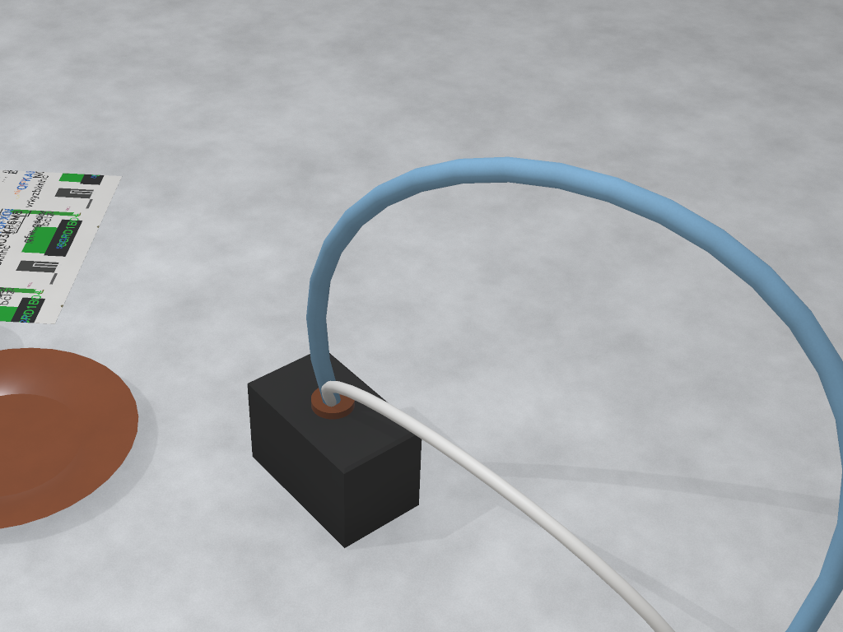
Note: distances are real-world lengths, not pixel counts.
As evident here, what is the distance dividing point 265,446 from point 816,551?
35.0 centimetres

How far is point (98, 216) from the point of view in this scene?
1047mm

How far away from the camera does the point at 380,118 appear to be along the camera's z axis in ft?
3.922

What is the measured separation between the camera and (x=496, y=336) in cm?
93.8

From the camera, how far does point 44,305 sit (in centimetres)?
94.9

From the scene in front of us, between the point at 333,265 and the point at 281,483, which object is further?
the point at 281,483

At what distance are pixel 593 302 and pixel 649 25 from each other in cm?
52.2

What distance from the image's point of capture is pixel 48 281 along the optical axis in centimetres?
97.3

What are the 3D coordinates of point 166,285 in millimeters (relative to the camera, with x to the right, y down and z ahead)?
(-197, -23, 974)

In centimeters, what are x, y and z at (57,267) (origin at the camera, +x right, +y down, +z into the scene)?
(-28.6, -3.9, 98.9)

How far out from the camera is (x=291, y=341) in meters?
0.925

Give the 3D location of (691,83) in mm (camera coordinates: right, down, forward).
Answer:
(273, -235, 1272)

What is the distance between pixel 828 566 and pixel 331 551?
12.78 inches

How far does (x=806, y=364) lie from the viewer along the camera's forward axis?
3.028 ft

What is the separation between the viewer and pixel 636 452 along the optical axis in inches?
33.21

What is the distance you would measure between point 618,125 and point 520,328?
33.7 cm

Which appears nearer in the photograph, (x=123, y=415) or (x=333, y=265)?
(x=333, y=265)

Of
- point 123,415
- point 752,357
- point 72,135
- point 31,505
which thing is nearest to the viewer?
point 31,505

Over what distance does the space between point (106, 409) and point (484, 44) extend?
2.164ft

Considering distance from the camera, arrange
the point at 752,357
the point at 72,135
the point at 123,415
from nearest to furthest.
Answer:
the point at 123,415, the point at 752,357, the point at 72,135

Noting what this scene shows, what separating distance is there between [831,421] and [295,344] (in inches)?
15.09

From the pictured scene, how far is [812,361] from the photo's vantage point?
508 mm
